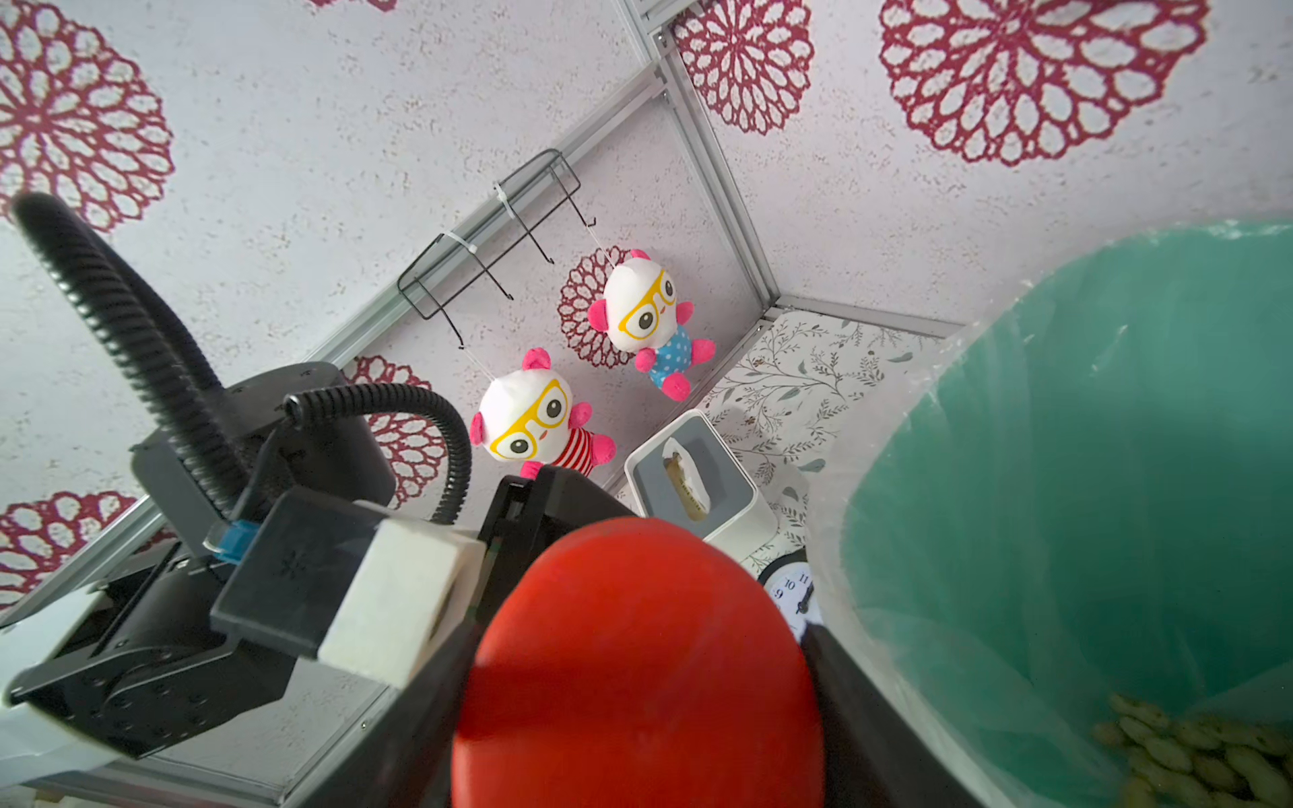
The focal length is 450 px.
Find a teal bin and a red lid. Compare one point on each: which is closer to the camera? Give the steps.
Teal bin: at (1052, 536), depth ≈ 23.6 cm
Red lid: at (640, 697), depth ≈ 7.7 cm
Compare the depths: 7.7 < 23.6
Closer to the camera: red lid
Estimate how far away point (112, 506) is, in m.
0.470
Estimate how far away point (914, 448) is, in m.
0.187
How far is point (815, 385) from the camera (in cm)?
58.9
